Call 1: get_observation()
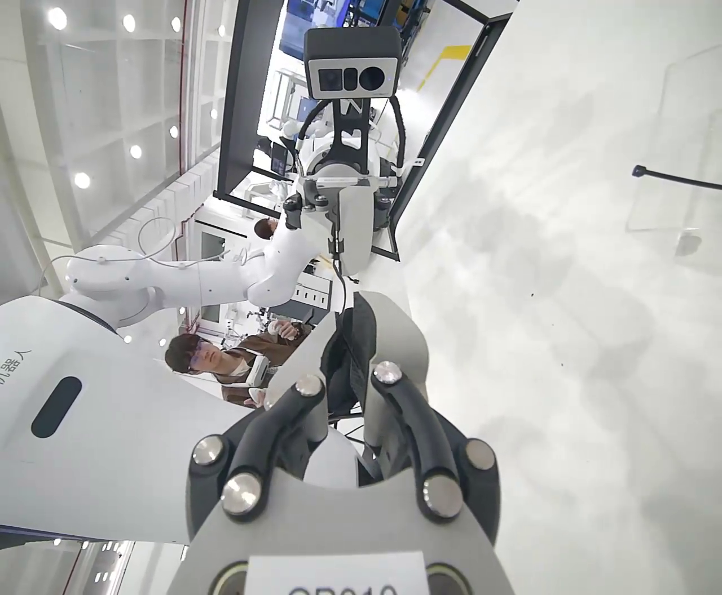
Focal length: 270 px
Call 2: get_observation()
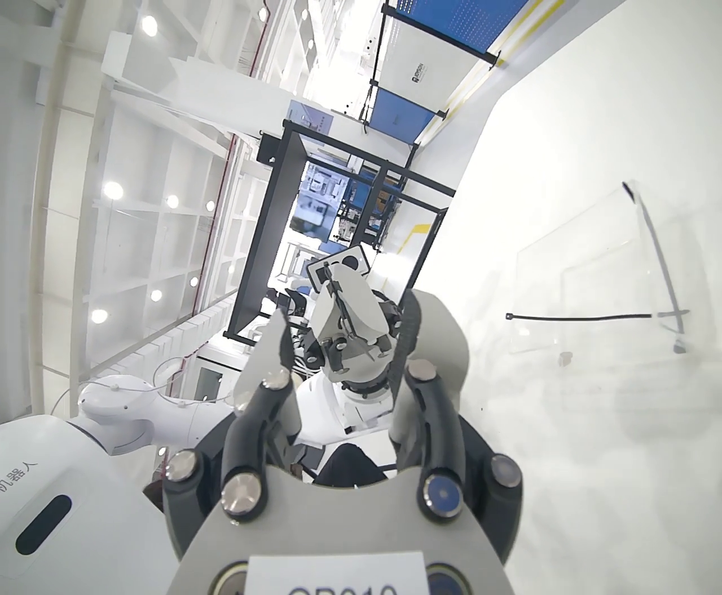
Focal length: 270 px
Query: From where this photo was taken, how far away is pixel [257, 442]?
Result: Around 6.6 centimeters.
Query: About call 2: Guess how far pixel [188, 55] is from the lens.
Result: Around 275.6 centimeters.
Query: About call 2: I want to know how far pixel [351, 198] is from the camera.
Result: Around 321.3 centimeters.
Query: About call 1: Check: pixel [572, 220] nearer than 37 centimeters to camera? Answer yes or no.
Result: Yes.
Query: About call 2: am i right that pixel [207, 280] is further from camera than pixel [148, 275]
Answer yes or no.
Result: Yes.
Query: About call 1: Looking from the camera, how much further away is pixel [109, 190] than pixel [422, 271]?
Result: Around 243.6 centimeters.
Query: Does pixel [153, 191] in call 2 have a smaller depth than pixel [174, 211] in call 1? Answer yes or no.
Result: Yes.
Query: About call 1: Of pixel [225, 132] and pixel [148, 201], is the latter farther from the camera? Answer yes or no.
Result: Yes.
